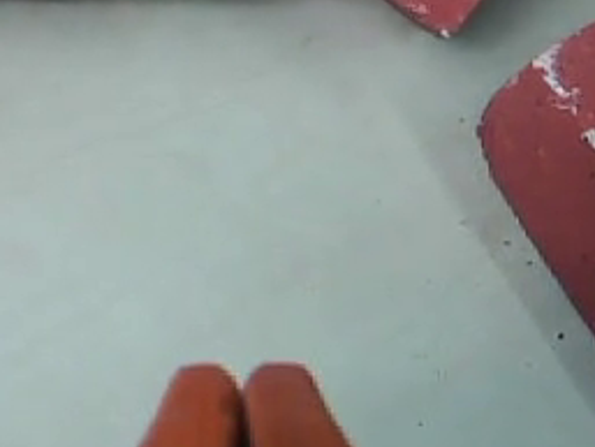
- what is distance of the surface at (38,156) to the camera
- About 307 millimeters
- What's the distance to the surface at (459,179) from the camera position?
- About 353 millimeters
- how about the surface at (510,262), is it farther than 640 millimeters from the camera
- No
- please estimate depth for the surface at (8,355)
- About 288 millimeters
